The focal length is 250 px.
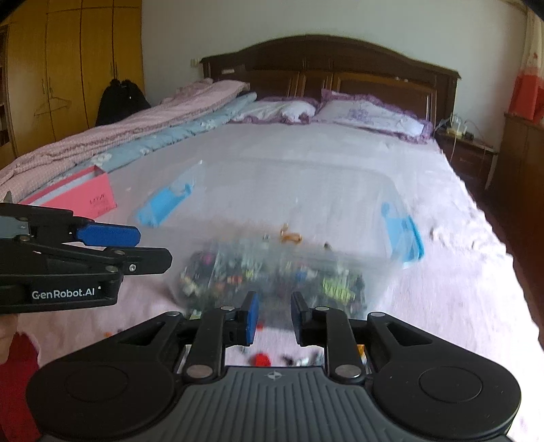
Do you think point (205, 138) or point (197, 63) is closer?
point (205, 138)

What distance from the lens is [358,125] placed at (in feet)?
4.387

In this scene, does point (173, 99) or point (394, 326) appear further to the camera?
point (173, 99)

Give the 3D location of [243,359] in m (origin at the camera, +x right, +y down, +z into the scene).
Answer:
(-0.032, 0.131, 0.249)

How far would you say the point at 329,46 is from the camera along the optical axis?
4.758 ft

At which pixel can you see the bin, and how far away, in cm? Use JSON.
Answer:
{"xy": [340, 211], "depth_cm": 35.9}

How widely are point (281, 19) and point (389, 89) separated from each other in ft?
3.356

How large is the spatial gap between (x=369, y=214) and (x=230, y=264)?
20.8 centimetres

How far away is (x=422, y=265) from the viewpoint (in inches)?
14.51

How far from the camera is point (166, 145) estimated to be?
3.647 feet

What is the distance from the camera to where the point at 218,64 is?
1.845 metres

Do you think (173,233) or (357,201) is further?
(357,201)

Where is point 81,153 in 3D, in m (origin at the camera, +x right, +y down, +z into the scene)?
(-0.754, -0.331, 0.740)

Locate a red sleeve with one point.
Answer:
(17, 391)

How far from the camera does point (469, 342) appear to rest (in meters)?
0.235

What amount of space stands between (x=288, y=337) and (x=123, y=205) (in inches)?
20.39

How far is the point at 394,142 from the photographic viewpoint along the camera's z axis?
3.605 feet

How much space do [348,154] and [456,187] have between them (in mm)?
418

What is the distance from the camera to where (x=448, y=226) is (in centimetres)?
47.1
